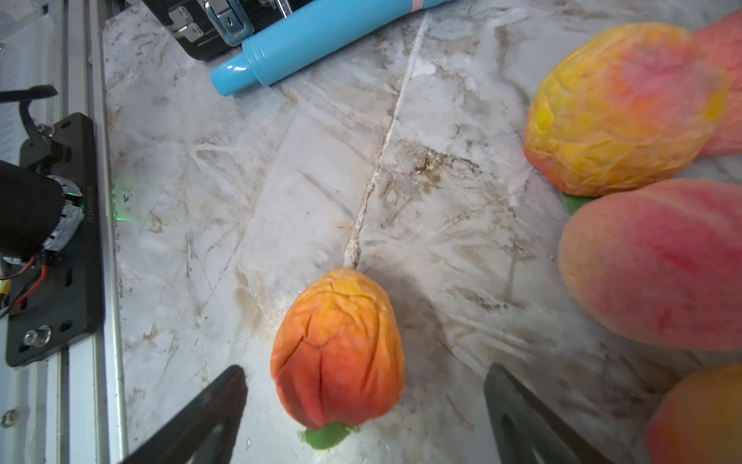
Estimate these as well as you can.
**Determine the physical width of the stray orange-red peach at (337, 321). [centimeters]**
5.9 centimeters

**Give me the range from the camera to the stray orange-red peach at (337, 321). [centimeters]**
11.2 centimeters

